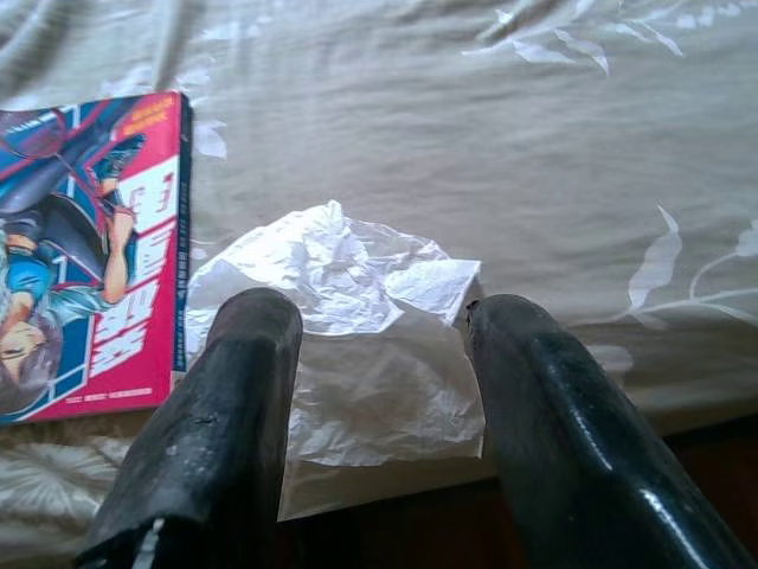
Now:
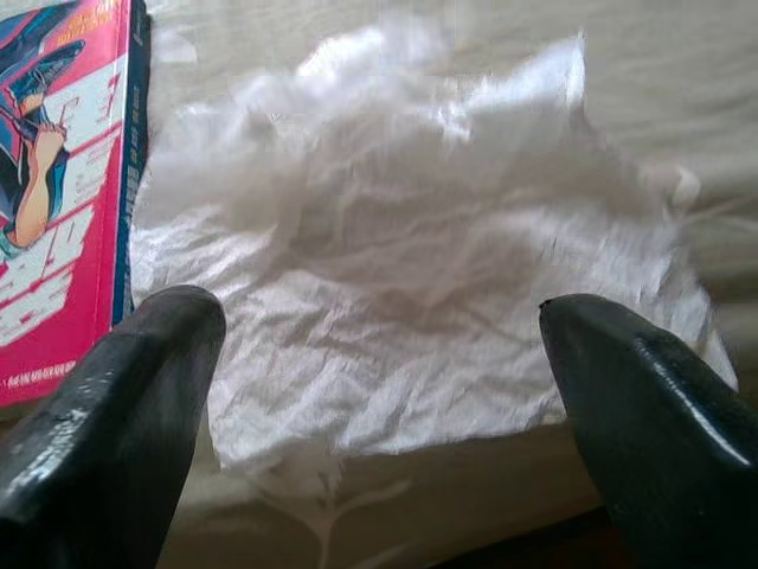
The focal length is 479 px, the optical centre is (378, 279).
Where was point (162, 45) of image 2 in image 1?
[201, 138]
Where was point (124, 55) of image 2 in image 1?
[176, 156]
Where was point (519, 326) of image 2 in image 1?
[417, 390]
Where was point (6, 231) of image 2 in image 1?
[98, 290]
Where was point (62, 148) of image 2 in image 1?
[133, 229]
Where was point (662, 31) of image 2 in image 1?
[555, 184]
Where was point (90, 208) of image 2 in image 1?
[155, 281]
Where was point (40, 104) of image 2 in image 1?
[115, 188]
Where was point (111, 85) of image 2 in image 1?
[167, 182]
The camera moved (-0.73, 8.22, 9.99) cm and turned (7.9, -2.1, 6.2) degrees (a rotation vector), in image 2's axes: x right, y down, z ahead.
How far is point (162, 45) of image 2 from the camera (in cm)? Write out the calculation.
Same point in image 1: (201, 138)
Lens distortion: small
With the camera's turn undone = (201, 138) rotated by (-7.9, 2.1, -6.2) degrees = (215, 227)
Parallax in y = 227 - 45 = 182 px
Pixels from centre = 227 - 279 = -52 px
Depth = (focal length * move down - pixels from centre * move ahead) / parallax = (479 * 8.22 - (-52) * 9.99) / 182 = (3937.38 - (-519.48)) / 182 = 4456.86 / 182 = 24.5 cm
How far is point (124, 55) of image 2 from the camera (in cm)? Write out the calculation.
Same point in image 1: (176, 156)
Lens distortion: small
With the camera's turn undone = (176, 156) rotated by (-7.9, 2.1, -6.2) degrees = (192, 246)
Parallax in y = 246 - 55 = 191 px
Pixels from centre = 246 - 279 = -33 px
Depth = (focal length * move down - pixels from centre * move ahead) / parallax = (479 * 8.22 - (-33) * 9.99) / 191 = (3937.38 - (-329.67)) / 191 = 4267.05 / 191 = 22.3 cm
